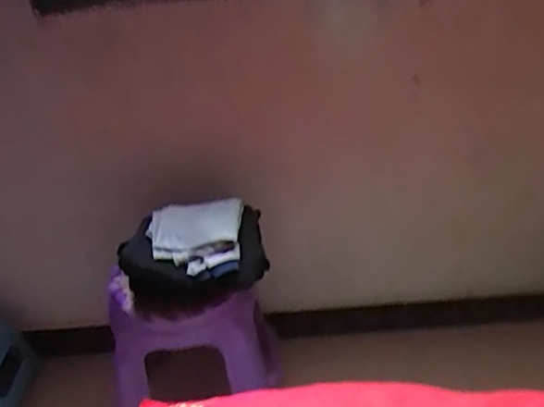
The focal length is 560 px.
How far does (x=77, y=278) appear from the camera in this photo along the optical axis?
1271mm

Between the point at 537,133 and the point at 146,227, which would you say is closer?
the point at 146,227

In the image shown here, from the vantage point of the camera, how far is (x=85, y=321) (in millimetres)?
1450

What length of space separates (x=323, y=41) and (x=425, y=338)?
0.827 meters

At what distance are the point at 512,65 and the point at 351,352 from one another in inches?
31.45

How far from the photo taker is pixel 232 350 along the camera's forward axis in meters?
1.097

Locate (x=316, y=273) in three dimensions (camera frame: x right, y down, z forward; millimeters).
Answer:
(127, 197, 1592)

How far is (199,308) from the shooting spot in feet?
3.238

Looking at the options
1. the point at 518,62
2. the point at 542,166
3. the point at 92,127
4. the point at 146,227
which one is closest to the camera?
the point at 92,127

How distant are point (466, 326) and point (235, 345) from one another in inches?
27.91

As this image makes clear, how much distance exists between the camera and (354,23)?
3.610 feet

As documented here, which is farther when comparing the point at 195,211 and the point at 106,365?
the point at 106,365

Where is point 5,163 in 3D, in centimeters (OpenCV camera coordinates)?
(-34.1, -5.1, 72.0)

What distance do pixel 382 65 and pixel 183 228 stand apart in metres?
0.558

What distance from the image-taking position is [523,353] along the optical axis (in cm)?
145.0

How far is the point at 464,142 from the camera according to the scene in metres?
1.346

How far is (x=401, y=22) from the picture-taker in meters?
1.107

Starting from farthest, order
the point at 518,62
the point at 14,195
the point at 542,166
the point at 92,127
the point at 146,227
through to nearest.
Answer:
the point at 542,166
the point at 518,62
the point at 146,227
the point at 14,195
the point at 92,127

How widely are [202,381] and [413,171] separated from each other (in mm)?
709

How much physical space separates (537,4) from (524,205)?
1.636 feet

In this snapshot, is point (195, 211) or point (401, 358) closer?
point (195, 211)

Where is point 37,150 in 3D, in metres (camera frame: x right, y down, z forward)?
(-0.288, -0.065, 0.692)

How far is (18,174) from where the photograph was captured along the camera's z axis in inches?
30.40
